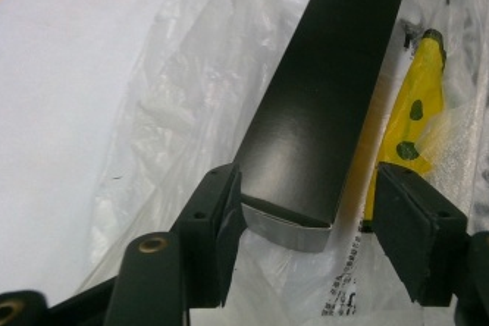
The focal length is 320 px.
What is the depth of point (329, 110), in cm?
14.3
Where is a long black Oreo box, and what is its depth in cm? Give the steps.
Location: (295, 151)
Edge pixels: (265, 95), (362, 124)
Apparent span = sqrt((362 - 265)**2 + (124 - 95)**2) = 101 px
Actual span ~ 4.6 cm
Distance from the camera = focal length * actual span / apparent span = 320 * 4.6 / 101 = 14.6 cm
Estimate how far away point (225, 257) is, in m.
0.081
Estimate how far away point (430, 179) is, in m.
0.156
